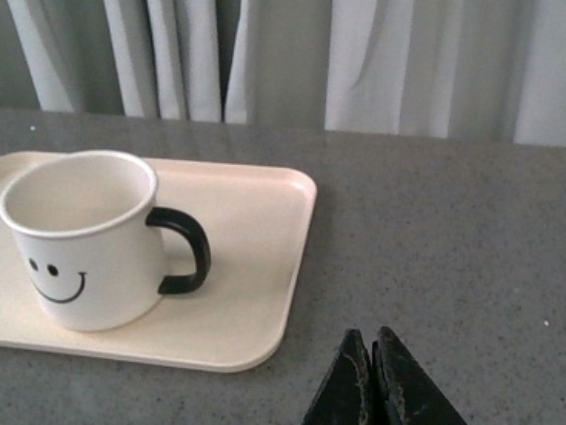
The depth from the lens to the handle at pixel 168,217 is 380 millimeters.
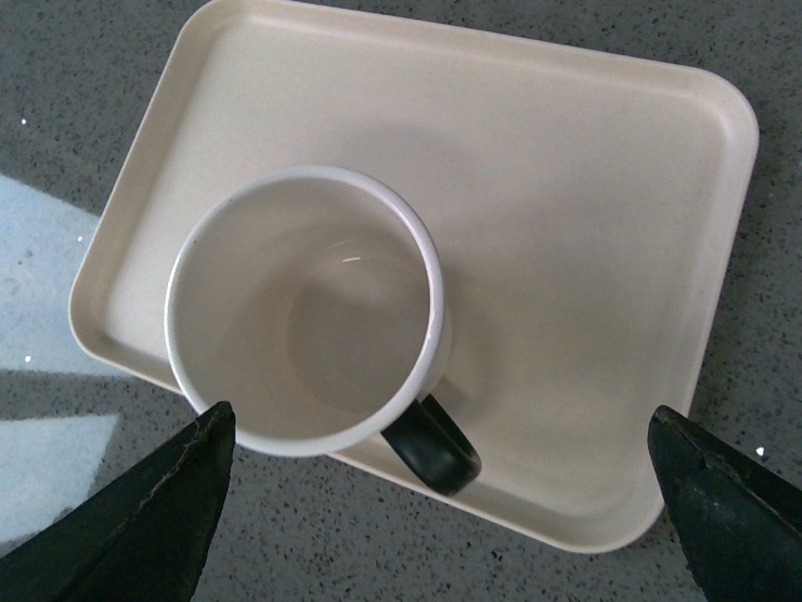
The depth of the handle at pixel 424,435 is 160 millimeters.
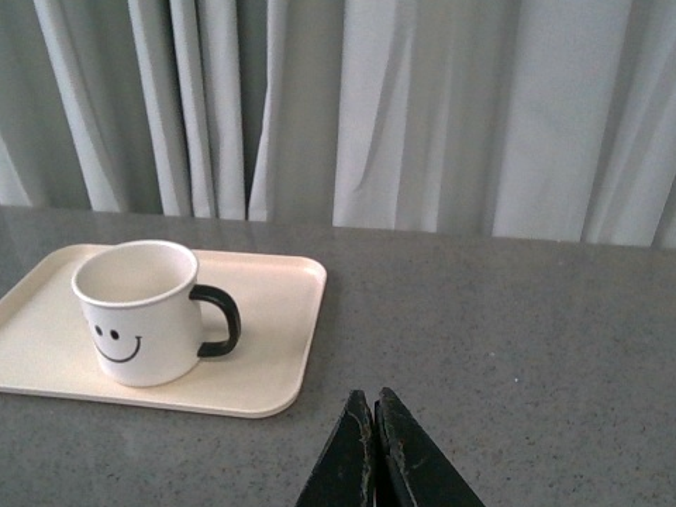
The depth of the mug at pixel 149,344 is 421 millimeters.
